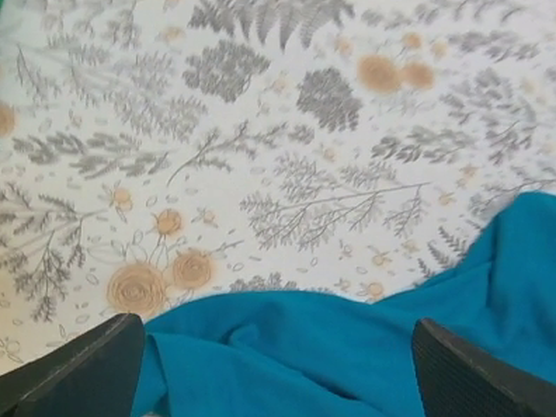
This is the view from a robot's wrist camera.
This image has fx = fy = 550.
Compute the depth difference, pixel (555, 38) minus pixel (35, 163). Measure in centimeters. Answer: 20 cm
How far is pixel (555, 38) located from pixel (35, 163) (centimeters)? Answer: 52 cm
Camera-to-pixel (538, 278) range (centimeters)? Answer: 43 cm
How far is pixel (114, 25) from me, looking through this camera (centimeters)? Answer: 45 cm
